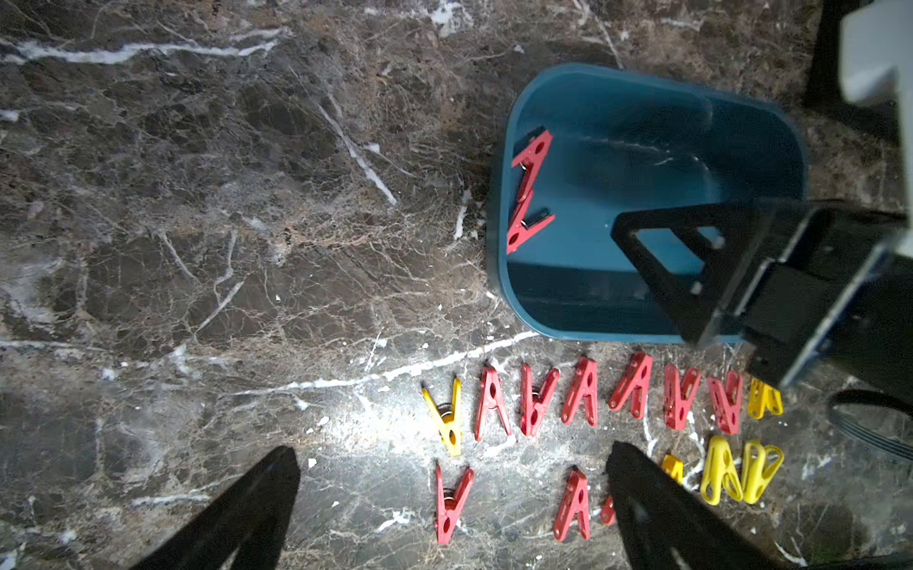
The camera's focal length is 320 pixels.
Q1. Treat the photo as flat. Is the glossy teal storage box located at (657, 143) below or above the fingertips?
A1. above

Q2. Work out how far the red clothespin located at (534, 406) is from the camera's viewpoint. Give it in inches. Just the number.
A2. 10.4

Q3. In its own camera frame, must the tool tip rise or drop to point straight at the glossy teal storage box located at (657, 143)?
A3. up

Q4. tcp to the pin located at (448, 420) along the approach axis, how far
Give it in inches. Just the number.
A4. 4.5

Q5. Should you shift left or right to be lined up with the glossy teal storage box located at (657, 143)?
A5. right

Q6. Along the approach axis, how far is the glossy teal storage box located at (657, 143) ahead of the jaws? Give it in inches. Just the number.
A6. 9.4

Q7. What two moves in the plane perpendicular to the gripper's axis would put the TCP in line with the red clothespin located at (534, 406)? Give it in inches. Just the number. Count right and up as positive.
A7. (+2.8, -4.8)

